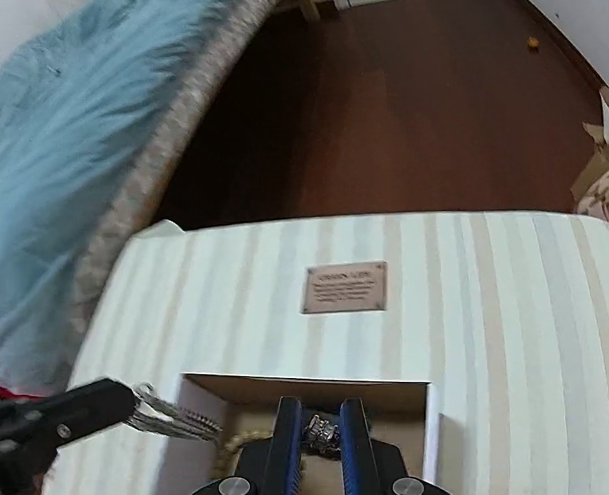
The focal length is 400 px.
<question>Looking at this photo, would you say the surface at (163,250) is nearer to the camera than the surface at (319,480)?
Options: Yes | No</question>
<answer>No</answer>
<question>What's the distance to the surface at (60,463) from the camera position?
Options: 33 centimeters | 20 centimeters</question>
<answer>33 centimeters</answer>
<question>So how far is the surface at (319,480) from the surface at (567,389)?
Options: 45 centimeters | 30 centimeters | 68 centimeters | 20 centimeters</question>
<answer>20 centimeters</answer>
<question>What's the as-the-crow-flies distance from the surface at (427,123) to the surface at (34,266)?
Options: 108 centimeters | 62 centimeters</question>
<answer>108 centimeters</answer>
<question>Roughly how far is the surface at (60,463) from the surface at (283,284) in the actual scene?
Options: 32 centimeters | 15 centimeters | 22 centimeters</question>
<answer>32 centimeters</answer>
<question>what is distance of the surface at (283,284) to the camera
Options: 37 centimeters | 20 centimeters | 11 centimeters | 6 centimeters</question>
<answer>37 centimeters</answer>
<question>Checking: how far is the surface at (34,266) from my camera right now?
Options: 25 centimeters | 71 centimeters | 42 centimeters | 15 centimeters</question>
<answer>42 centimeters</answer>
